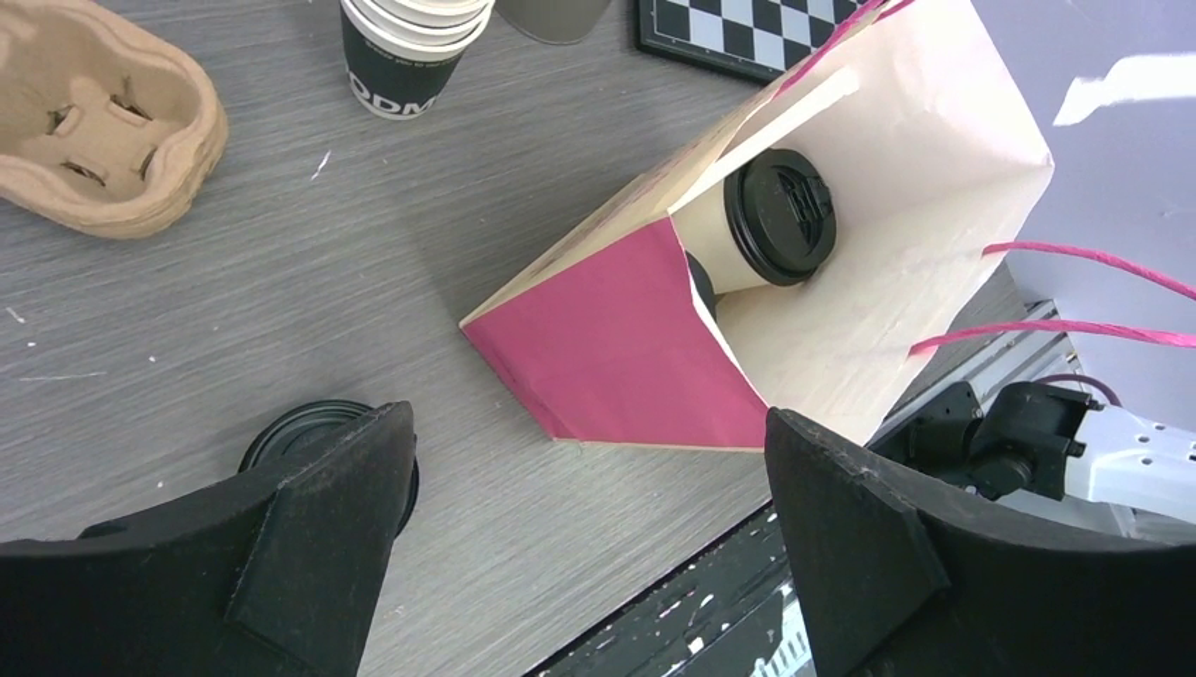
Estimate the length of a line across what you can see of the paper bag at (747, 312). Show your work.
True span ≈ 29.4 cm
Endpoints: (582, 439), (1023, 102)
Apparent span = √((1023 − 582)² + (439 − 102)²) = 555 px
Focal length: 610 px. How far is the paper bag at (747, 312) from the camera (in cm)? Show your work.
Depth = focal length × true span ÷ apparent span = 610 × 29.4 ÷ 555 = 32.3 cm
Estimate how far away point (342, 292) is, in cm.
40.5
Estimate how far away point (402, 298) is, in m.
0.421
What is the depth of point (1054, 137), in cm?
65.7
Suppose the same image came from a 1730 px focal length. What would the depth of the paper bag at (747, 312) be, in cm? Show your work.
Depth = focal length × true span ÷ apparent span = 1730 × 29.4 ÷ 555 = 91.6 cm
